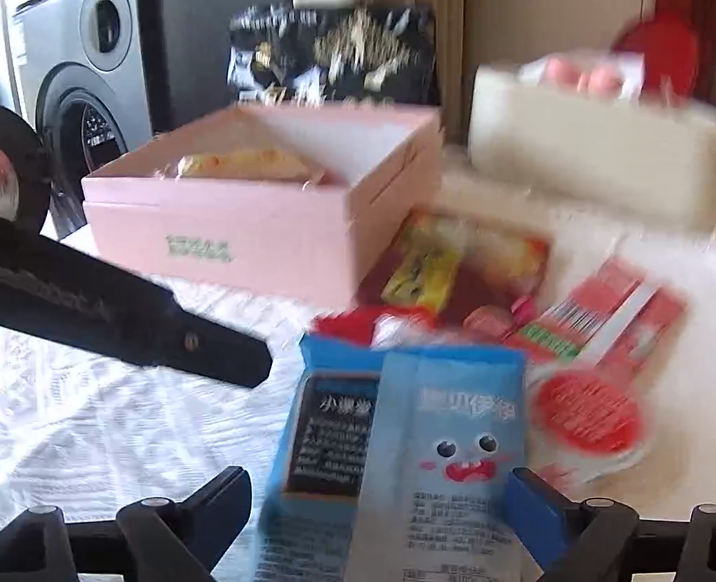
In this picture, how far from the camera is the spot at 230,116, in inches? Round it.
approximately 18in
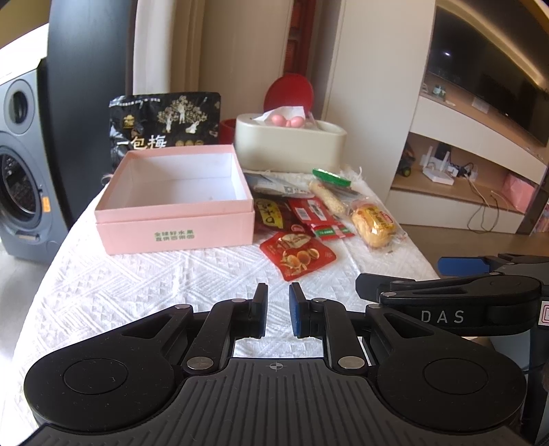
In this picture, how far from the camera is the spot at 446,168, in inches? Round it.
approximately 60in
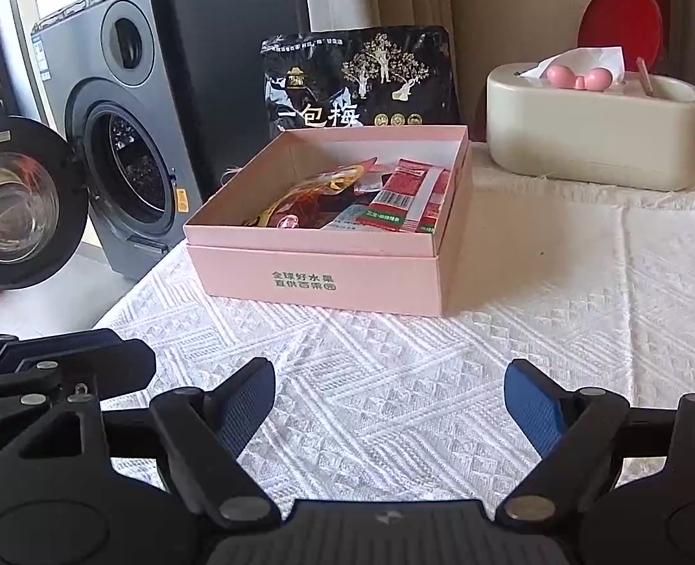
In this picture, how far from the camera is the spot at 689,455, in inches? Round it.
approximately 2in
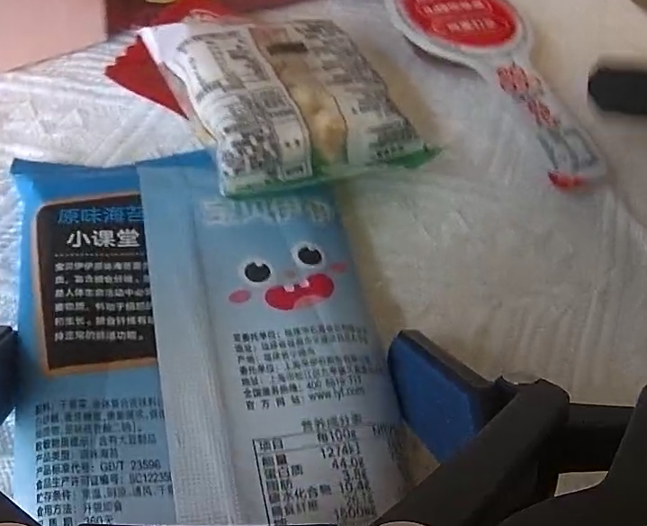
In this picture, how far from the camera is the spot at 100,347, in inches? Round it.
approximately 5in
